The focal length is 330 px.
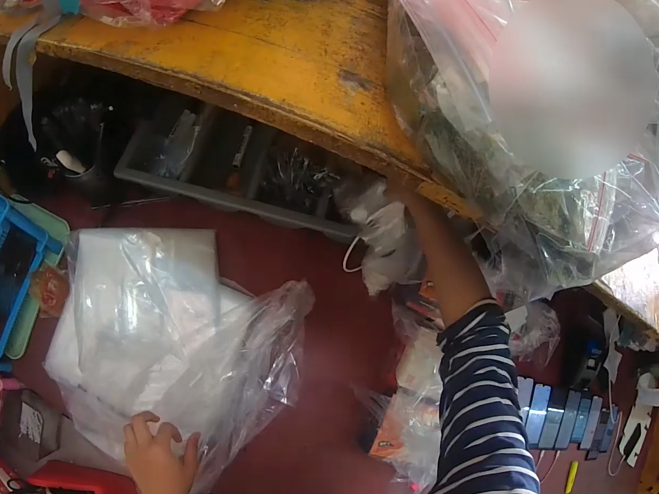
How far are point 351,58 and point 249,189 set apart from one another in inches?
14.15

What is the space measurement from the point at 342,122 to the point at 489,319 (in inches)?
10.49

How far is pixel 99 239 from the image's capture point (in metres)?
0.448

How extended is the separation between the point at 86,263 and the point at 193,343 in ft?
0.771

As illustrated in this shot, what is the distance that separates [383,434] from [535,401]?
1.429ft

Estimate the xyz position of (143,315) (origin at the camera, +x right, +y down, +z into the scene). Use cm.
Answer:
(-29.5, 11.5, 46.4)

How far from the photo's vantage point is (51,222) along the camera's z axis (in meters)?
0.449

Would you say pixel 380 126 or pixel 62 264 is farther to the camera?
pixel 62 264

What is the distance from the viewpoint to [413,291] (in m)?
0.563

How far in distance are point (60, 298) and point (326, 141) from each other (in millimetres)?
531

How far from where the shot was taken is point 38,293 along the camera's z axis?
0.388m

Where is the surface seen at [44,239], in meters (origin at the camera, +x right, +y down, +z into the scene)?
(-0.481, -0.005, 0.410)

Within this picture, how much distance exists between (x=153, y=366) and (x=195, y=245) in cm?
21.3

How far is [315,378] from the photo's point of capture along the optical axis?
536mm

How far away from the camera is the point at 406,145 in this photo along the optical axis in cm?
19.3

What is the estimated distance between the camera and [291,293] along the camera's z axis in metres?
0.501

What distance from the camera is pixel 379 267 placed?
1.842 ft

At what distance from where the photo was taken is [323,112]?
0.185 m

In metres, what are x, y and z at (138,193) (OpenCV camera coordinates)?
(-0.355, -0.098, 0.539)

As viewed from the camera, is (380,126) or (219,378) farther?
(219,378)
